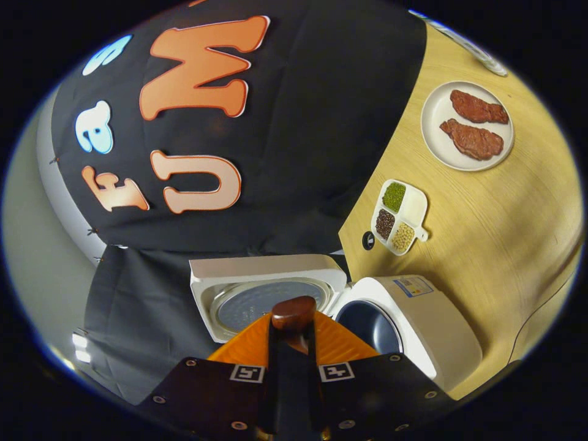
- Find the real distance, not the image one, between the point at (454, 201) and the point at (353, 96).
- about 38.7 cm
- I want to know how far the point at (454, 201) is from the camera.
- about 26.7 cm
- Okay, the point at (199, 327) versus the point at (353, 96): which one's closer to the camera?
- the point at (353, 96)
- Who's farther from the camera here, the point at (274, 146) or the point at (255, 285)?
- the point at (274, 146)
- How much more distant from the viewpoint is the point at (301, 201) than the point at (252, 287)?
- about 49.9 cm
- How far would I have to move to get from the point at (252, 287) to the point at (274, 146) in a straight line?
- about 45.0 cm
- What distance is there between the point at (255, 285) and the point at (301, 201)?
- about 53.7 cm
